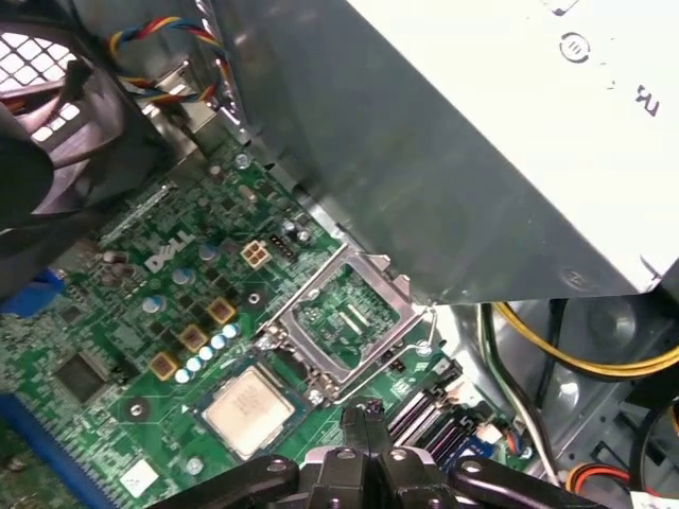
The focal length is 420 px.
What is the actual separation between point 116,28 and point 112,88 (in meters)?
0.036

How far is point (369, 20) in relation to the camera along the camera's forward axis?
7.8 centimetres

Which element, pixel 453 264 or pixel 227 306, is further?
pixel 227 306

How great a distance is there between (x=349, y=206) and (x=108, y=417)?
0.150 metres

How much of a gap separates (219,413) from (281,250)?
3.22 inches

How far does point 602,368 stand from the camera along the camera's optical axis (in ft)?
0.559

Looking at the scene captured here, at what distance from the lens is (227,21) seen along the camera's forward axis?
0.132m

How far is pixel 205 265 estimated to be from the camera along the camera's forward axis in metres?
0.209

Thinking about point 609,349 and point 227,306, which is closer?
point 227,306

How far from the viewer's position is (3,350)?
0.642ft

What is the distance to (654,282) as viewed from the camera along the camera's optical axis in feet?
0.248

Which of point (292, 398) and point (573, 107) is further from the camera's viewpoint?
point (292, 398)

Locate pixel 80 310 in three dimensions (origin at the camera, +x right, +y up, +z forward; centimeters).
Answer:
(-12.6, -2.4, 20.1)

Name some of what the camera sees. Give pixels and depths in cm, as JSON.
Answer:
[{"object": "cpu", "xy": [246, 407], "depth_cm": 19.6}]

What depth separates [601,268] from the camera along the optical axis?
79mm

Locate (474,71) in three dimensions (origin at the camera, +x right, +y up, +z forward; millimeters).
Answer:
(25, 35, 78)

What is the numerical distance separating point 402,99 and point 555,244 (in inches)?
1.72

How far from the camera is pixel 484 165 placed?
0.084 m
